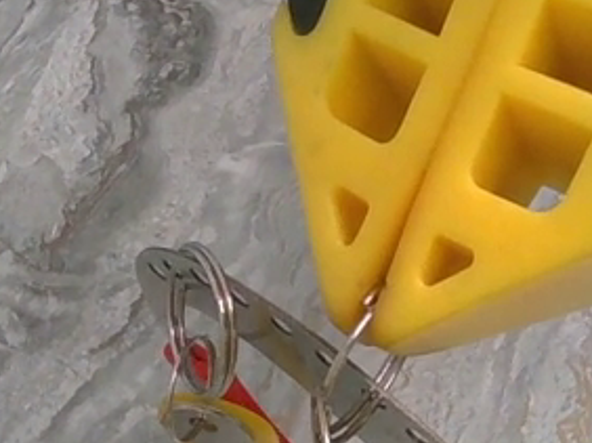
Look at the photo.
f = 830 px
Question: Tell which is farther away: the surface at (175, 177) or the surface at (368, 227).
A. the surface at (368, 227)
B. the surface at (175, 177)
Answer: B.

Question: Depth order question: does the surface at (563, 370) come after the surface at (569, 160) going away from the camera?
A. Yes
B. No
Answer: A.

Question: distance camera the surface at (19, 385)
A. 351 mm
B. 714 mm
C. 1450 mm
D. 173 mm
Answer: A.

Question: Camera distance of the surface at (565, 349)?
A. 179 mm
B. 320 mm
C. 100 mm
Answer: B.

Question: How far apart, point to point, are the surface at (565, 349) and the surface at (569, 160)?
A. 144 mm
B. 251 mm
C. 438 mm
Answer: B.

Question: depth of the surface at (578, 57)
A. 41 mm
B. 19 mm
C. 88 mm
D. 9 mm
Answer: C.

